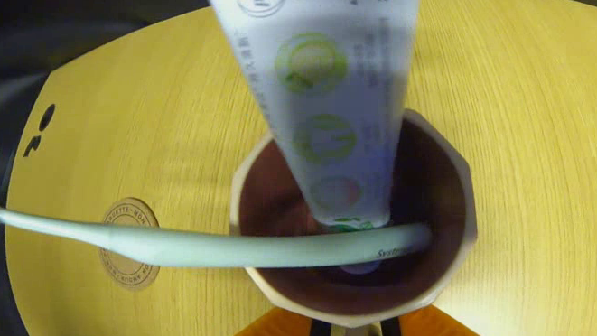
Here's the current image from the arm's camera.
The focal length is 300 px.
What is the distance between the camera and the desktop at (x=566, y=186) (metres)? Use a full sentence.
The camera sees the desktop at (x=566, y=186) at a depth of 0.13 metres.
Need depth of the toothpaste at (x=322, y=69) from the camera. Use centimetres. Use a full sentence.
The camera is separated from the toothpaste at (x=322, y=69) by 6 centimetres.
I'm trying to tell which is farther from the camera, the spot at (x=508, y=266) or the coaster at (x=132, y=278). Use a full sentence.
Comparing the spot at (x=508, y=266) with the coaster at (x=132, y=278), the object at greater depth is the coaster at (x=132, y=278).
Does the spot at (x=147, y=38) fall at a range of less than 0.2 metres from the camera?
no
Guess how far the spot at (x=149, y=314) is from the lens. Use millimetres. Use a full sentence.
From the lens, the spot at (x=149, y=314) is about 191 millimetres away.
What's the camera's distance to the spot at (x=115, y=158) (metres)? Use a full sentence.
The camera is separated from the spot at (x=115, y=158) by 0.26 metres.
